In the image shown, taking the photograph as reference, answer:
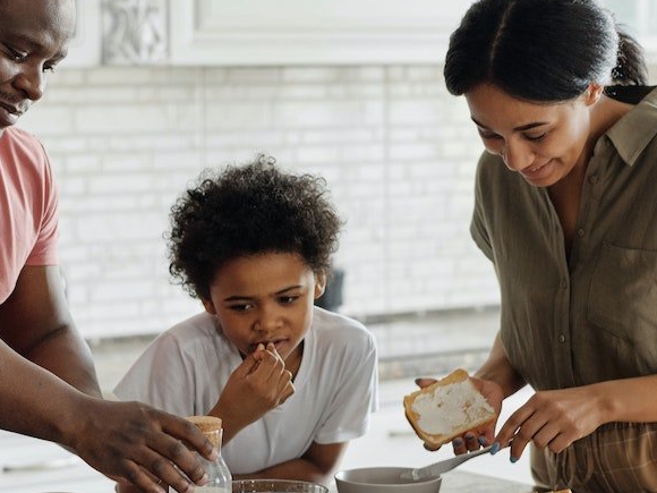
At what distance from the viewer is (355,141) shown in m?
4.06

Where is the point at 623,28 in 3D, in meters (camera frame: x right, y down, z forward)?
(0.44, -0.33, 2.28)

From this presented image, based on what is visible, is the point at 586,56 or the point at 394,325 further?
the point at 394,325

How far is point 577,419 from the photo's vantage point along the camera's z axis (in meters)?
1.98

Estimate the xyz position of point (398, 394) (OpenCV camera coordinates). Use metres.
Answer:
(0.16, 0.34, 3.51)

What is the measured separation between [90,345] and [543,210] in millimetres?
1811

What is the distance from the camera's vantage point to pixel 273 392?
6.64 feet

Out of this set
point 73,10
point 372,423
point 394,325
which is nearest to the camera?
point 73,10

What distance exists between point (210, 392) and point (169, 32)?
1.32 meters

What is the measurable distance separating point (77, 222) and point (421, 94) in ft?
3.36

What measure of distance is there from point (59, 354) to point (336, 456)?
515mm

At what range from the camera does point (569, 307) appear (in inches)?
85.2

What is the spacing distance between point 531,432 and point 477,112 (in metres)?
0.42

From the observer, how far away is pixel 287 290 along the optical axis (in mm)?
2204

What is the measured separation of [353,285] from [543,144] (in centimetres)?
216

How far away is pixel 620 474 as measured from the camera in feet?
6.99

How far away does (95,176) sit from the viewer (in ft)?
12.2

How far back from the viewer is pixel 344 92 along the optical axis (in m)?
4.03

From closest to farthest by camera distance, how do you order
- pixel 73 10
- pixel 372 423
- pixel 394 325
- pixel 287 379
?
pixel 73 10
pixel 287 379
pixel 372 423
pixel 394 325

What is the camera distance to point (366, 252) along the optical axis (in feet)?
13.5

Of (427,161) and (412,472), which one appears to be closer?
(412,472)

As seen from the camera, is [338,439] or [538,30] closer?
[538,30]

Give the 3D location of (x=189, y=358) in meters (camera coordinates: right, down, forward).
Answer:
(-0.21, 0.17, 2.27)
